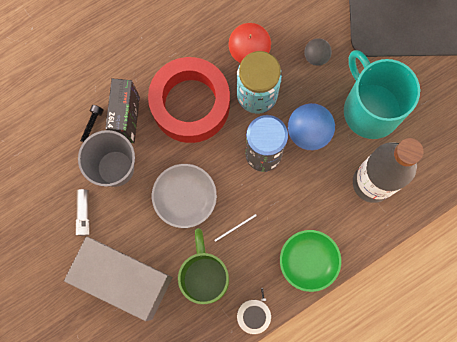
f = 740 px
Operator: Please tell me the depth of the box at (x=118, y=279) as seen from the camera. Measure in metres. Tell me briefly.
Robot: 0.973 m from the camera.
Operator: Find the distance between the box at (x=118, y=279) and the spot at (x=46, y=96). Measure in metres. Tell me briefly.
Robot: It's about 0.312 m.
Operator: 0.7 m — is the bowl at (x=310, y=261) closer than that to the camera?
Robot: no
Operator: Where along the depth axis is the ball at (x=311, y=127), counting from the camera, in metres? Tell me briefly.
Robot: 1.023 m, roughly.
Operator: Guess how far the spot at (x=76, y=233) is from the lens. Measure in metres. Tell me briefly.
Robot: 1.052 m or so.
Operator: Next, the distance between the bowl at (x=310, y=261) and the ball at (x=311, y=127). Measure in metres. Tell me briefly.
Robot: About 0.191 m apart.
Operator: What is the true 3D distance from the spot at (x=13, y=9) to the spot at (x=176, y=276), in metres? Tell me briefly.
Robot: approx 0.475 m
